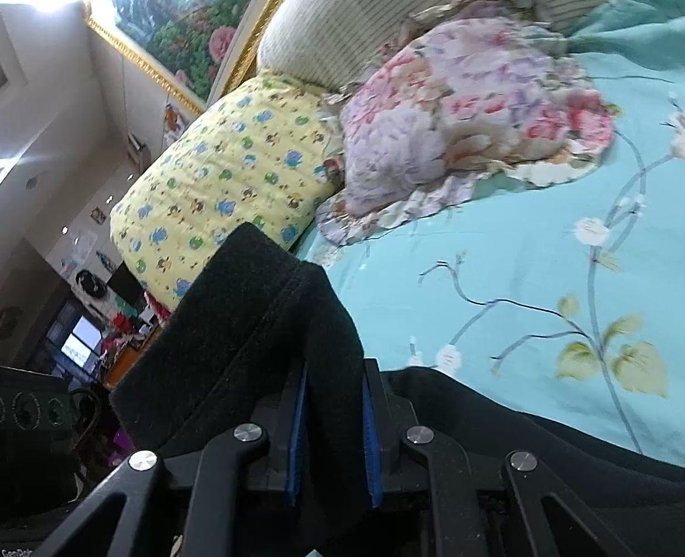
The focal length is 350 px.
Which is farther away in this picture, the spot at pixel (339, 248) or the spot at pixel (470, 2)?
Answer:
the spot at pixel (339, 248)
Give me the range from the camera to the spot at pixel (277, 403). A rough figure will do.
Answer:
10 centimetres
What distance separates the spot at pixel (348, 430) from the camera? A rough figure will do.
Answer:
11 centimetres
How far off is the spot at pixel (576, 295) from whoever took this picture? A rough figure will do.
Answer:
21 centimetres
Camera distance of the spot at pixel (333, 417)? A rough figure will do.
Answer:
12 centimetres
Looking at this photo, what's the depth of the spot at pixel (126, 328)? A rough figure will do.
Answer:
239 centimetres
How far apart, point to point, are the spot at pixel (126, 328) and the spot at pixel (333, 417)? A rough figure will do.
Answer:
289 centimetres
